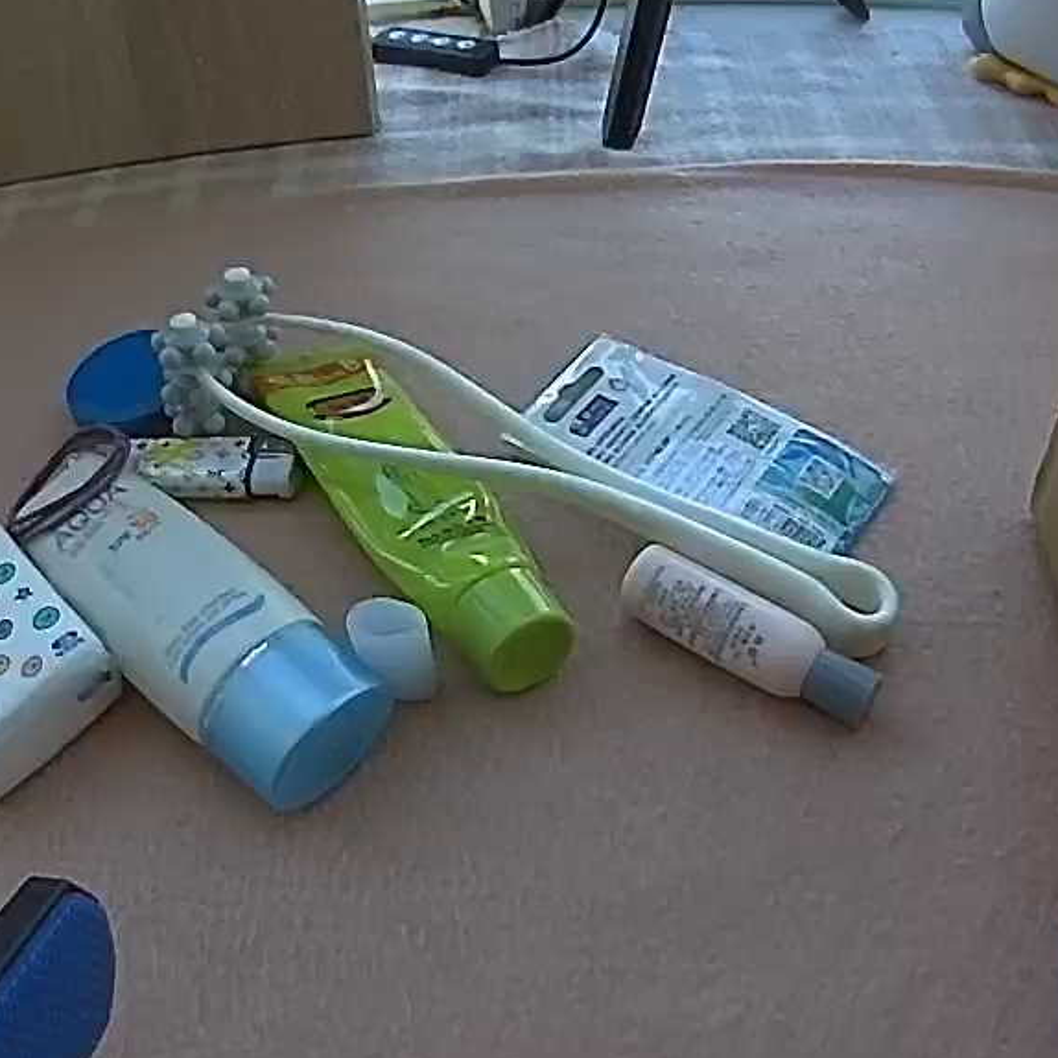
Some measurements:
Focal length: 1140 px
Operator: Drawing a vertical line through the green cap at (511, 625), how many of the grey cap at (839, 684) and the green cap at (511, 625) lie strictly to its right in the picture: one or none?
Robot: one
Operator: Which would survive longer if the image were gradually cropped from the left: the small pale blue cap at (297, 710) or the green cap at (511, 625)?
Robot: the green cap
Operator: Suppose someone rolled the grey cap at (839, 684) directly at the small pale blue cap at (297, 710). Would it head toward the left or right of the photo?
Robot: left
